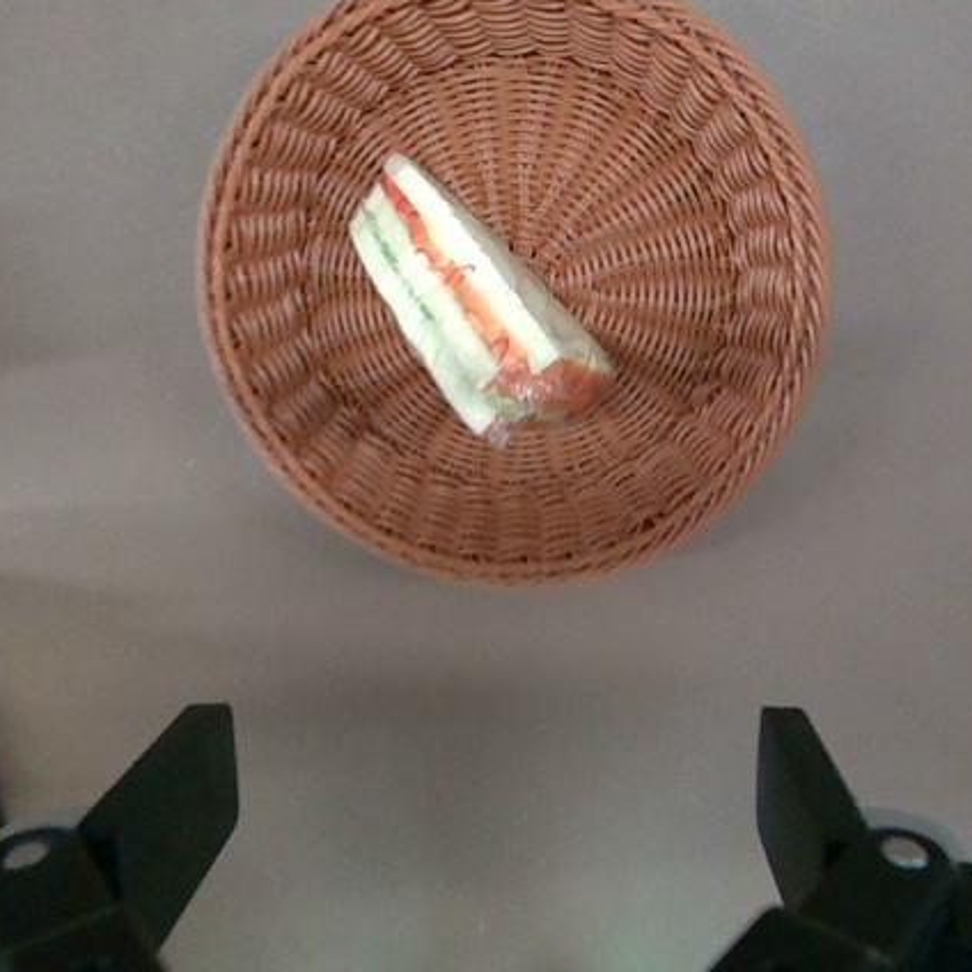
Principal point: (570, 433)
Tell me the x, y, z offset in cm from the gripper's fingertips to the sandwich, along camera axes x right, y down, z forward.
[-2.5, -10.4, 20.0]
